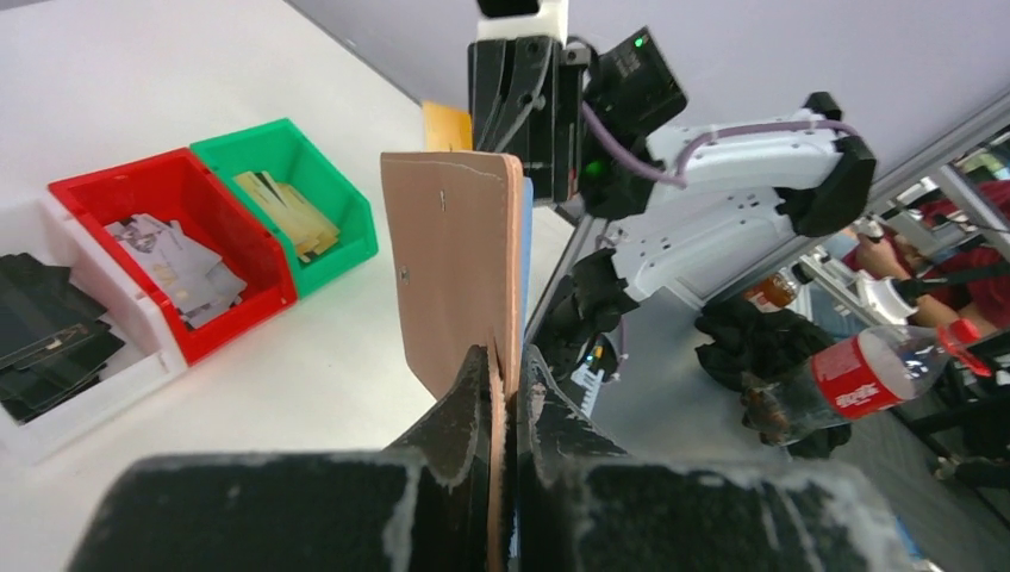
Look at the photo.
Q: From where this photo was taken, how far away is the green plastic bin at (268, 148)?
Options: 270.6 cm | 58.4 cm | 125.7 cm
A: 58.4 cm
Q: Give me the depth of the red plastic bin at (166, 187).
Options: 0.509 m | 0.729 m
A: 0.509 m
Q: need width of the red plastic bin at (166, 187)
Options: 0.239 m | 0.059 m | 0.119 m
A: 0.119 m
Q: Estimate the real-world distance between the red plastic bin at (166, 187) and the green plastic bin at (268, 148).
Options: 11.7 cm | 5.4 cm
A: 11.7 cm
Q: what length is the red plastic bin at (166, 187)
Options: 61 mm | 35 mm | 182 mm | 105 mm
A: 182 mm
